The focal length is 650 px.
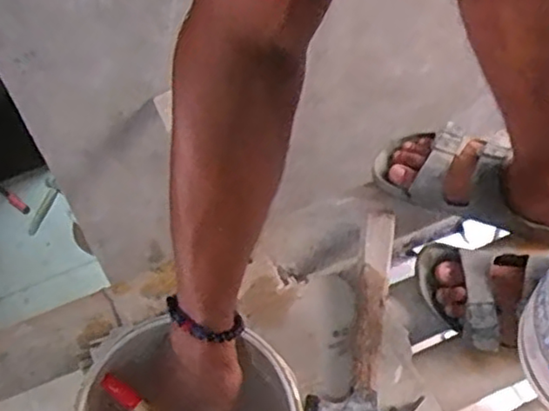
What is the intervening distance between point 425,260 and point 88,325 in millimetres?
400

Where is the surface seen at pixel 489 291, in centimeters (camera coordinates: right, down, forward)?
(23.6, 9.6, 72.4)

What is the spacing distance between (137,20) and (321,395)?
59.3cm

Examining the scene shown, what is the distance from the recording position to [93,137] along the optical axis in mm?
1059

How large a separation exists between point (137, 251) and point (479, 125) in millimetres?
913

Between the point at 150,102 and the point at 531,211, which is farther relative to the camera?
the point at 150,102

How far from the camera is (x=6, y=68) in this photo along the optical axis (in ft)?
2.832

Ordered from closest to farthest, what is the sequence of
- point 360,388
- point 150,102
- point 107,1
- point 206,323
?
point 206,323 < point 360,388 < point 107,1 < point 150,102

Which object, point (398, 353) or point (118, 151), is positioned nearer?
point (398, 353)

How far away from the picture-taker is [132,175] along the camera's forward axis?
1.271 m

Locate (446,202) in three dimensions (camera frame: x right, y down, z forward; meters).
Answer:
(0.203, -0.003, 0.783)

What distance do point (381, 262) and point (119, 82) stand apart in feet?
1.728

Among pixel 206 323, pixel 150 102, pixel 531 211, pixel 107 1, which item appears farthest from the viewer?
pixel 150 102

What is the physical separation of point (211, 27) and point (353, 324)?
0.453m

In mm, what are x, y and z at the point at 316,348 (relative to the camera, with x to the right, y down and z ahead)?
(46, 159, 716)

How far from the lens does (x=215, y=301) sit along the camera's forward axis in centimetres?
45.0

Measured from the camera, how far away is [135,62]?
99.8 cm

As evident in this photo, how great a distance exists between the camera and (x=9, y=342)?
0.722 m

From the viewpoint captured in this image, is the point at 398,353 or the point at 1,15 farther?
the point at 1,15

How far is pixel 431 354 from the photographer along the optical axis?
28.93 inches

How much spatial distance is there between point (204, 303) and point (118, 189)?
34.12 inches

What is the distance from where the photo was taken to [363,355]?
692 millimetres

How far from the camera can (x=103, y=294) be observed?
0.751 m
